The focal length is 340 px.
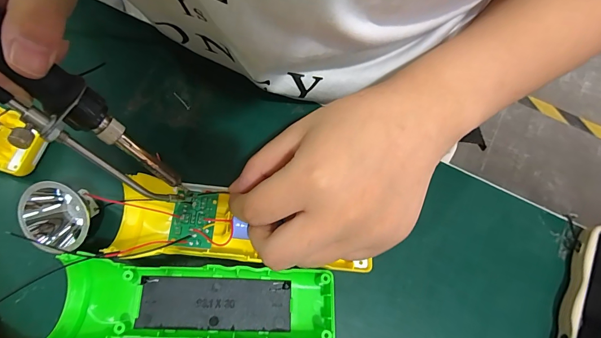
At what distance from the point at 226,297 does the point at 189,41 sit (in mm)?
175

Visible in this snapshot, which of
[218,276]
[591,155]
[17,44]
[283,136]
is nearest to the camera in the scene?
[17,44]

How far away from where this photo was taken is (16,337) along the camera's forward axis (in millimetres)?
192

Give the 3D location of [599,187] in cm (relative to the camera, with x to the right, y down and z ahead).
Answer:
(91.0, 5.7, 111.1)

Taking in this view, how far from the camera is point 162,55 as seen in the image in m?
0.271

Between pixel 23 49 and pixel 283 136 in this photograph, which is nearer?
pixel 23 49

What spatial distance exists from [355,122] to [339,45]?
48mm

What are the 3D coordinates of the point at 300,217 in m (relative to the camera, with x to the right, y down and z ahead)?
(0.000, 0.022, 0.156)

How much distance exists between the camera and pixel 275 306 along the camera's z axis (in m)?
0.209

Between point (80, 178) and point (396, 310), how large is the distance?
0.773 feet

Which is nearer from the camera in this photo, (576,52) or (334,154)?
(334,154)

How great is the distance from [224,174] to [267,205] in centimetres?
8.9

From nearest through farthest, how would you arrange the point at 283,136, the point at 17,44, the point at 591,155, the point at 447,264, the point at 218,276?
the point at 17,44
the point at 283,136
the point at 218,276
the point at 447,264
the point at 591,155

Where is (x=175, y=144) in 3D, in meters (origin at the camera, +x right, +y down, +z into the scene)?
(-0.094, -0.019, 0.248)

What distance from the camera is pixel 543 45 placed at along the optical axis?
0.678 feet

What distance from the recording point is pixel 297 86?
0.758 feet

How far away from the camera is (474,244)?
0.245 metres

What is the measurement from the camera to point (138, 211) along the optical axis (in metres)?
0.224

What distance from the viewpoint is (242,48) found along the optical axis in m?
0.189

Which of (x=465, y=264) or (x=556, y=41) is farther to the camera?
(x=465, y=264)

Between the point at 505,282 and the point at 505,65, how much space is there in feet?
0.457

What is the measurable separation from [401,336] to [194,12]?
22.9 centimetres

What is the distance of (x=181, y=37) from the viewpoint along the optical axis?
0.771 feet
